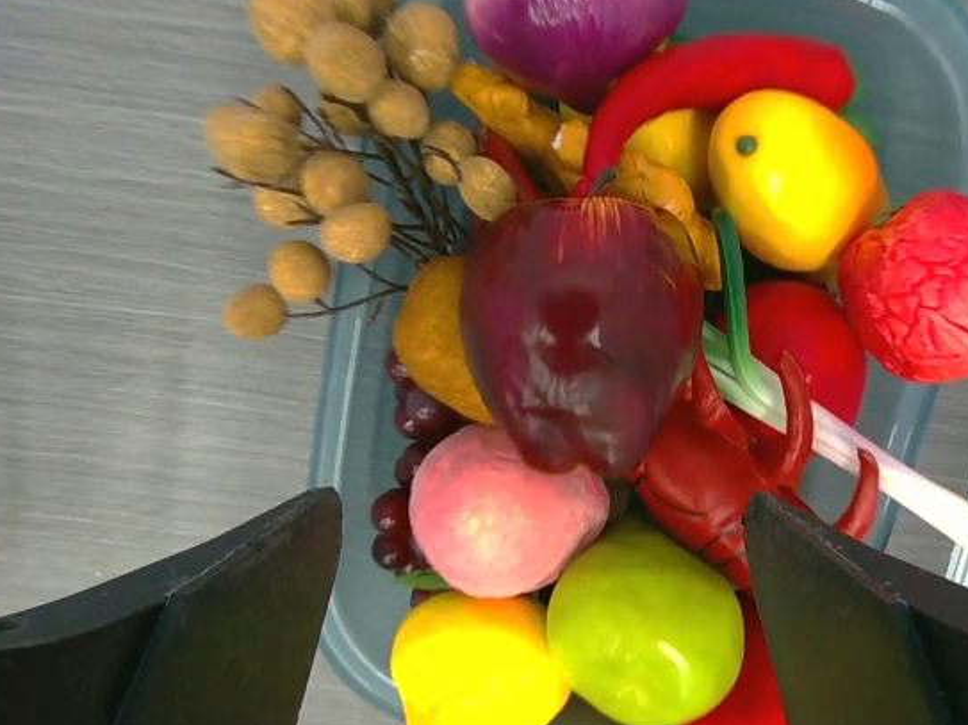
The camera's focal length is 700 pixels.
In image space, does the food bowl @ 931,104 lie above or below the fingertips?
above
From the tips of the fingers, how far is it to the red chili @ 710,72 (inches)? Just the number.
7.4
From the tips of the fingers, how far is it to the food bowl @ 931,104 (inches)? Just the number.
10.2
